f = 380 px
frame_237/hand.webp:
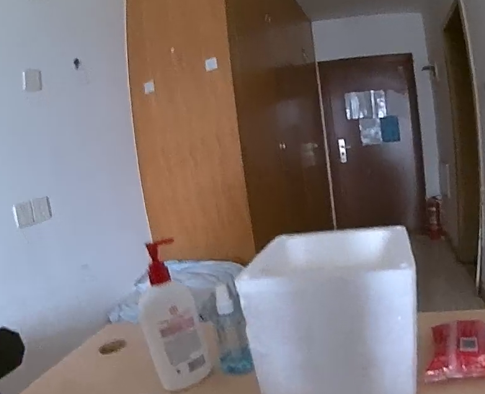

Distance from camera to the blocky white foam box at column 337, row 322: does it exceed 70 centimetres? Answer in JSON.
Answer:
{"result": false}
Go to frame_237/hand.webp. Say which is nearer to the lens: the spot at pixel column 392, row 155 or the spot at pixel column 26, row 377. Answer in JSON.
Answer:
{"result": "spot at pixel column 26, row 377"}
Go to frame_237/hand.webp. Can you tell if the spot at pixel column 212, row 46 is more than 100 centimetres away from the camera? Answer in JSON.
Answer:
{"result": true}
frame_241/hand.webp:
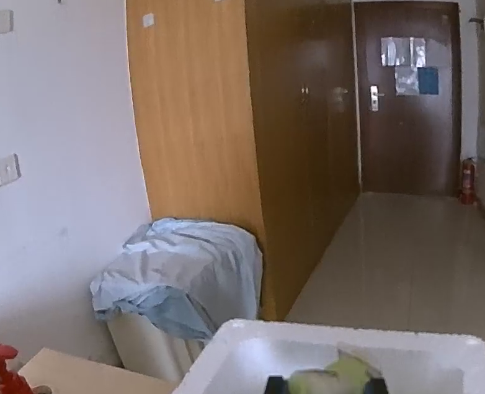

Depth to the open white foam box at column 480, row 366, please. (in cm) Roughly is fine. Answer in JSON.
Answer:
{"result_cm": 16}
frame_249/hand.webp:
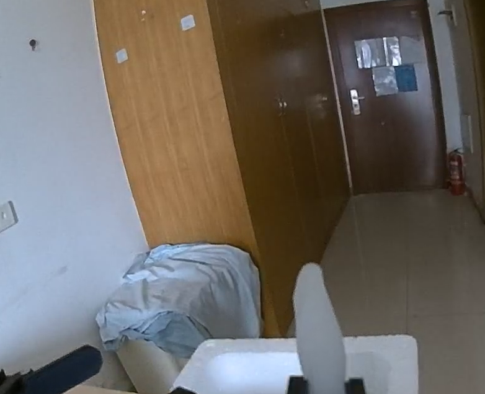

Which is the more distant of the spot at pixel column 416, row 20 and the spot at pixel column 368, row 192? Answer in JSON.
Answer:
{"result": "spot at pixel column 368, row 192"}
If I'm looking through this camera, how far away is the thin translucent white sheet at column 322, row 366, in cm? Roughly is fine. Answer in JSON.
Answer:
{"result_cm": 11}
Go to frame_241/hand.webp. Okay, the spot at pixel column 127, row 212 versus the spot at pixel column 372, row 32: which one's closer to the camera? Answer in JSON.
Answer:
{"result": "spot at pixel column 127, row 212"}
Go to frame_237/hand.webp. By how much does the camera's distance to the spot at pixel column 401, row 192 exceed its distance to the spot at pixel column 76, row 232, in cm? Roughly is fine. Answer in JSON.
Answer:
{"result_cm": 231}
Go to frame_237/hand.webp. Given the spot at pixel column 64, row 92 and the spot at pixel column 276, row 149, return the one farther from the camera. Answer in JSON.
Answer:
{"result": "spot at pixel column 276, row 149"}
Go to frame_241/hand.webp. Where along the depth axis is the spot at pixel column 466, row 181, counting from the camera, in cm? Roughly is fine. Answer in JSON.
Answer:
{"result_cm": 315}
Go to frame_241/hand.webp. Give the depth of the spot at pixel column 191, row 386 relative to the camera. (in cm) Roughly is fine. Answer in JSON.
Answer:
{"result_cm": 20}
